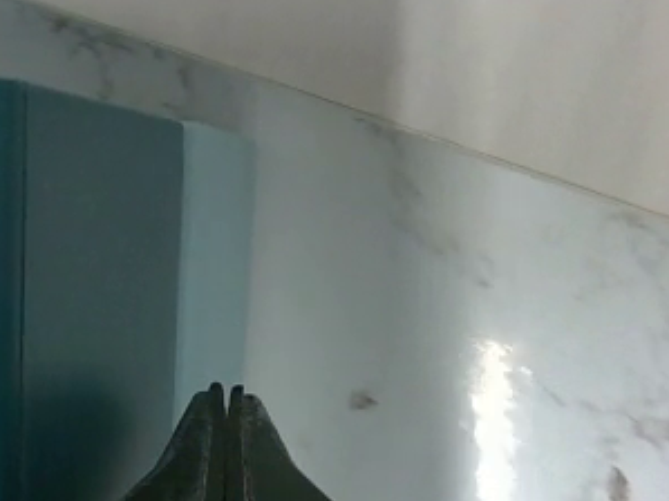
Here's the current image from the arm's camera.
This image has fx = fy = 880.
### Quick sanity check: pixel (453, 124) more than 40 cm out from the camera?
no

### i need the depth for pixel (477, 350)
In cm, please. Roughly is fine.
25 cm

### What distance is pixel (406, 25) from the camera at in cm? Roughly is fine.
18 cm

